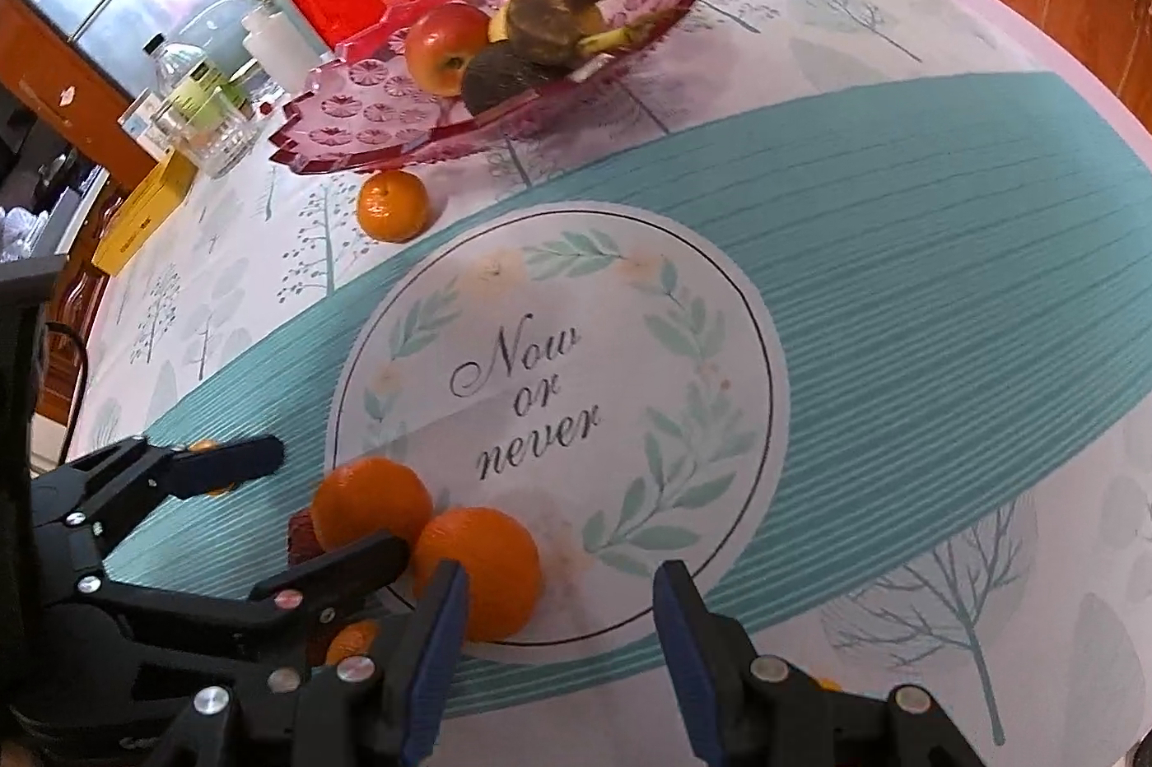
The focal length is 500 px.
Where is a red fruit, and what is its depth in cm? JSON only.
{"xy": [450, 32], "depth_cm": 23.8}
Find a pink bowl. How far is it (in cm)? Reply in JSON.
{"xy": [363, 114], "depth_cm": 27.7}
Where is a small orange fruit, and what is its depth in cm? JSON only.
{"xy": [492, 545], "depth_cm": 15.1}
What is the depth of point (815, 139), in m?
0.20
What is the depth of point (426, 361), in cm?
22.3
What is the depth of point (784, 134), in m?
0.21
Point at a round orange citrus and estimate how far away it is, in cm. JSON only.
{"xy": [391, 199], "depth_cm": 22.8}
